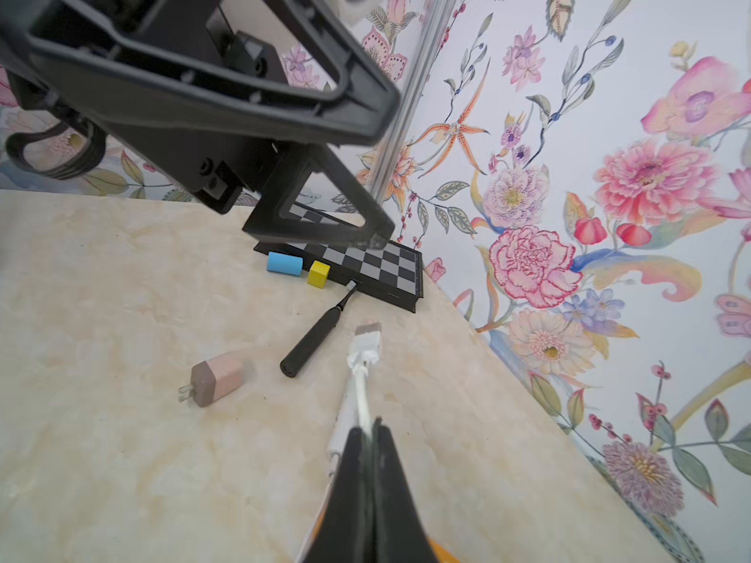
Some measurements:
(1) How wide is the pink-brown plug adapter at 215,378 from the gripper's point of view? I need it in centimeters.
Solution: Around 4.0 centimeters.
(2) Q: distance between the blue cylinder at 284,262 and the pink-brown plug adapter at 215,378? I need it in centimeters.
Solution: Around 23.5 centimeters.
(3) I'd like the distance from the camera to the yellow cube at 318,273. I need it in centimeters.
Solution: Around 53.3 centimeters.
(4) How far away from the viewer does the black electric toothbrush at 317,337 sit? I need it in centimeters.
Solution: Around 43.6 centimeters.
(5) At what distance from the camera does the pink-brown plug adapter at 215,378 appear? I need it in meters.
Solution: Around 0.322 meters.
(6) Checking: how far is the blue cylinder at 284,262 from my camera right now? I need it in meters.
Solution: Around 0.527 meters.
